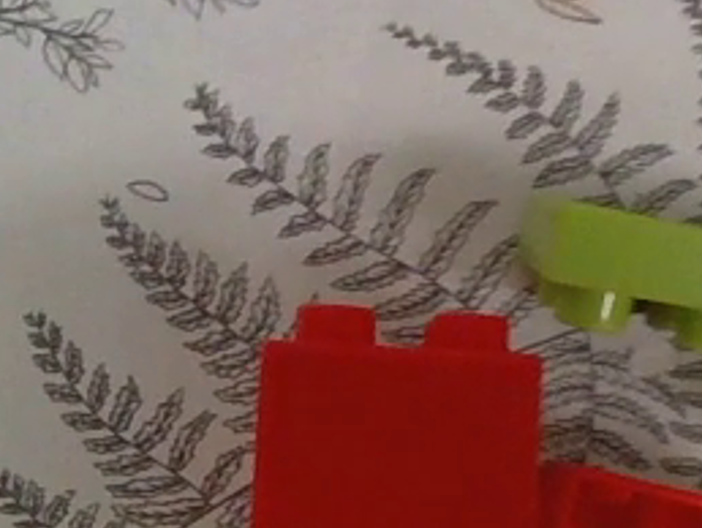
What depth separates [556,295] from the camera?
0.129 meters

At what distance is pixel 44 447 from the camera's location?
14.9cm

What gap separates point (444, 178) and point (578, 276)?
0.037 meters

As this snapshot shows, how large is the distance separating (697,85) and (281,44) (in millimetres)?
61

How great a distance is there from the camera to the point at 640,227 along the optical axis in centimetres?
12.1

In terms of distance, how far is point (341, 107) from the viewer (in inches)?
6.11

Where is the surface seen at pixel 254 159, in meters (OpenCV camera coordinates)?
(-0.013, -0.014, 0.154)

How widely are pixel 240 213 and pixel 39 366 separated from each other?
33 mm

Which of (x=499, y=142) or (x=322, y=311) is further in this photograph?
(x=499, y=142)

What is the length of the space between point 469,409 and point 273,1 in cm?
7.0

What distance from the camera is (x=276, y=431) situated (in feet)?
0.391

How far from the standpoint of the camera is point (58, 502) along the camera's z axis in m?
0.148

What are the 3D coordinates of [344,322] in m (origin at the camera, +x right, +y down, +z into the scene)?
(-0.001, 0.007, 0.124)

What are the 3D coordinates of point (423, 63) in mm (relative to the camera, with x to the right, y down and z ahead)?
(11, -29, 156)

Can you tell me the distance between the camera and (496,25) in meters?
0.157

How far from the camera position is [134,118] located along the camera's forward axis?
0.155 meters

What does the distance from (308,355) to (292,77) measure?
0.166 feet

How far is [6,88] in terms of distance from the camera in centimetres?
15.5

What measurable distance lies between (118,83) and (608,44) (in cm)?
7.0

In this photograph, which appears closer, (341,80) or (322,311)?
(322,311)

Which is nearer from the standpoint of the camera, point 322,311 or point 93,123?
point 322,311
